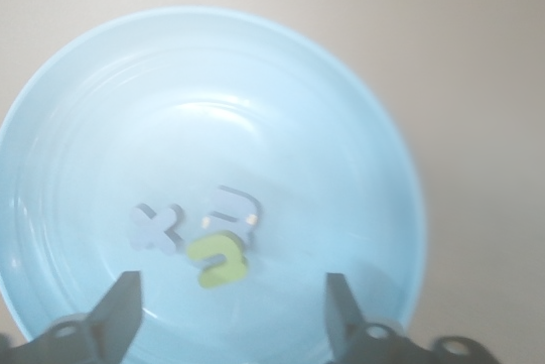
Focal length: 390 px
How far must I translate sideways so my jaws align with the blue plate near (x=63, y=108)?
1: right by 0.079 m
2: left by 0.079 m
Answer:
2
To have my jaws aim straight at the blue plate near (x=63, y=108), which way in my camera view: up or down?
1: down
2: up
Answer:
2
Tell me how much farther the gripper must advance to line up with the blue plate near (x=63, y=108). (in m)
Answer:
0.021 m
